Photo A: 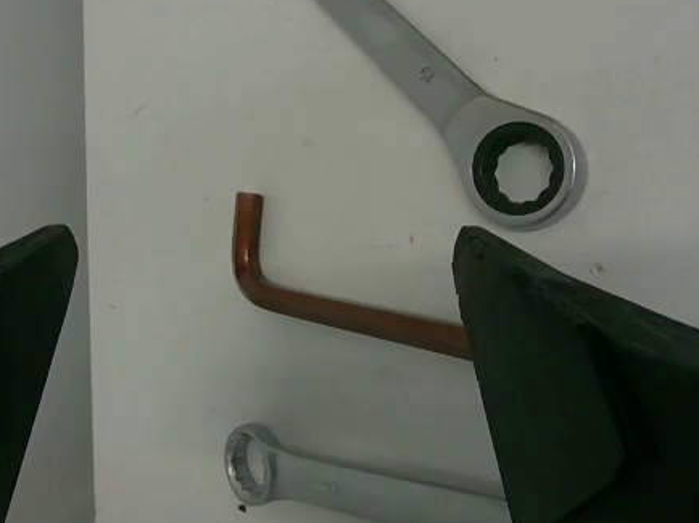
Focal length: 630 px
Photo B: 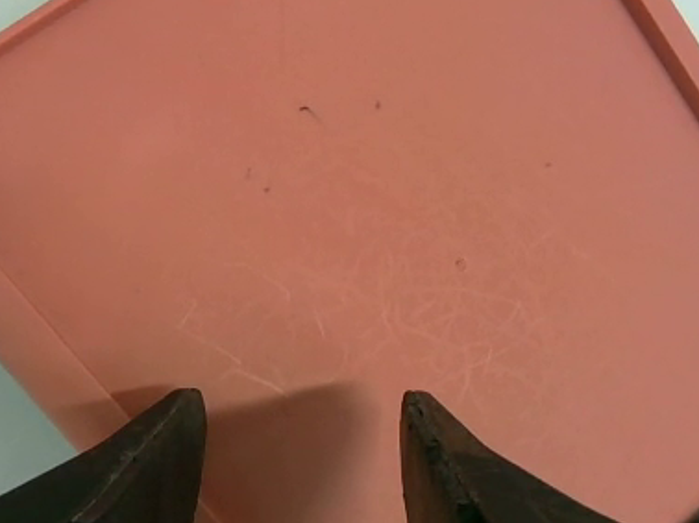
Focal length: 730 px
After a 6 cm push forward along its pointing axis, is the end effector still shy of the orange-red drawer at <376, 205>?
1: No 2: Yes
1

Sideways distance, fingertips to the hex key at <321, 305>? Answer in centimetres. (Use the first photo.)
right 2.0 cm

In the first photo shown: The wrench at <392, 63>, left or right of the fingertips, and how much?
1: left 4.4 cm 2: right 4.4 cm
2

